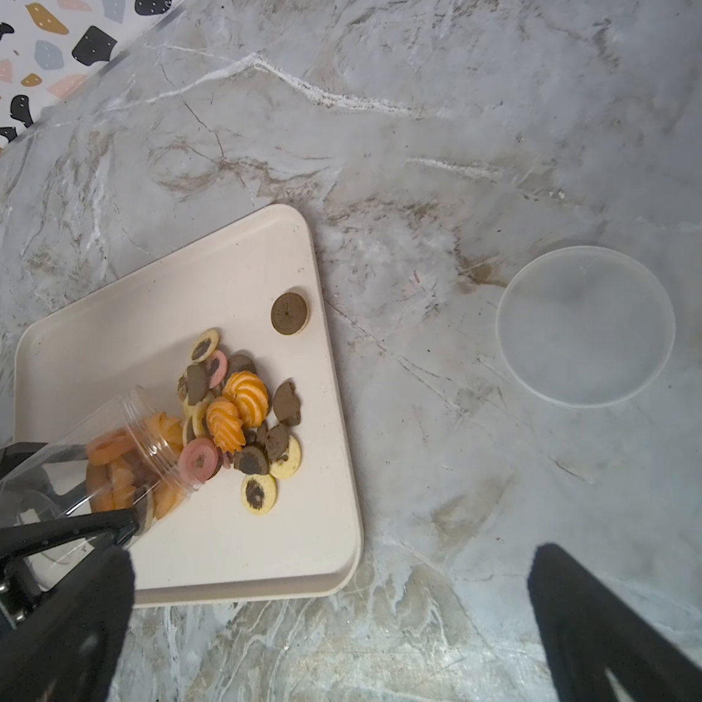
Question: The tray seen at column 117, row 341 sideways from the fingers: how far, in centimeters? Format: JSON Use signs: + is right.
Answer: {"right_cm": -21.5}

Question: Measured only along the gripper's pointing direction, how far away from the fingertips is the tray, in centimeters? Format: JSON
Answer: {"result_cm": 29.2}

